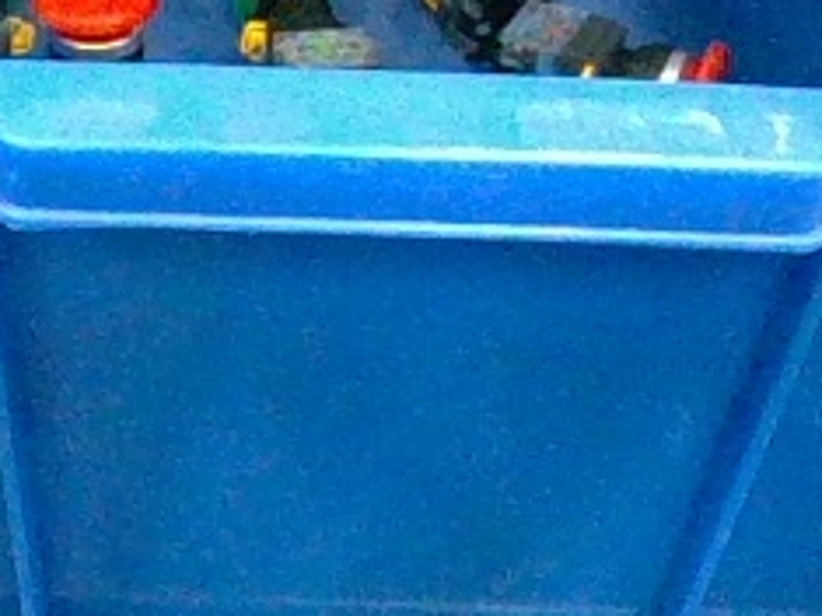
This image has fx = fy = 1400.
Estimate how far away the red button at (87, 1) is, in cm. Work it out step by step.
Real size ≈ 4.5 cm
Opposite edges: (33, 1), (159, 1)
Size in the image = 159 − 33 = 126 px
Distance = focal length × real size ÷ size in the image = 1400 × 4.5 ÷ 126 = 50.0 cm
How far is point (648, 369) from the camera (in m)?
0.23
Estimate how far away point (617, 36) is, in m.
0.50
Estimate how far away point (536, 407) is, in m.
0.24
